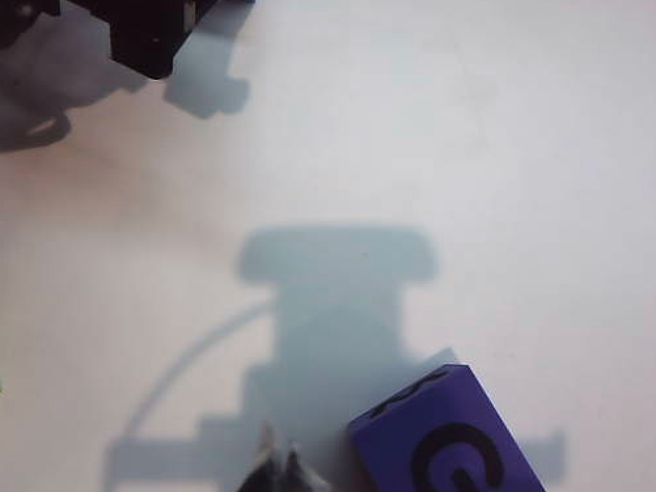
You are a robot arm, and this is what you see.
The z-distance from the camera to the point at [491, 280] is 27.4 cm.
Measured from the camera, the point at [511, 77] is 29.2 cm away.
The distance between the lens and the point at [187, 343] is 27.2 cm.
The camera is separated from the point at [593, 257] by 27.4 cm.
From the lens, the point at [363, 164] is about 28.6 cm away.
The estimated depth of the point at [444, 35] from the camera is 29.8 cm.
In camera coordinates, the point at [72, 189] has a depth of 28.8 cm.
